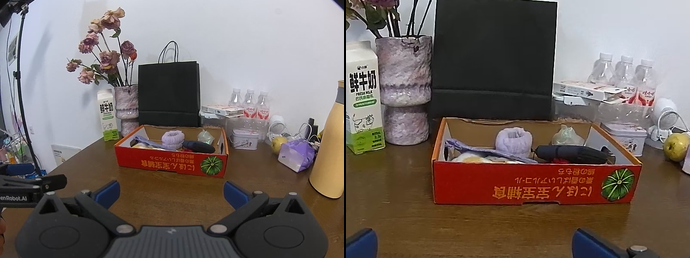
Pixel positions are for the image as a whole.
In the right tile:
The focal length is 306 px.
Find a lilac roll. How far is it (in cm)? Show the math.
Location: (514, 141)
Opposite edges: (497, 135), (531, 146)
Apparent size = sqrt((531 - 497)^2 + (146 - 135)^2) = 36 px
Real size ≈ 7.1 cm
Depth = focal length * real size / apparent size = 306 * 7.1 / 36 = 60.3 cm
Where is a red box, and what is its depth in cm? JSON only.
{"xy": [536, 184], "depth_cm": 44.2}
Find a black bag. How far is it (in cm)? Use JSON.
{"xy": [495, 59], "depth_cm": 61.0}
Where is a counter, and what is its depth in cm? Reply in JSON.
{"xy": [403, 210], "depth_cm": 43.9}
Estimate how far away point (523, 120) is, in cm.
64.5
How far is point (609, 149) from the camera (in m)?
0.55
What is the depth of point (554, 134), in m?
0.65
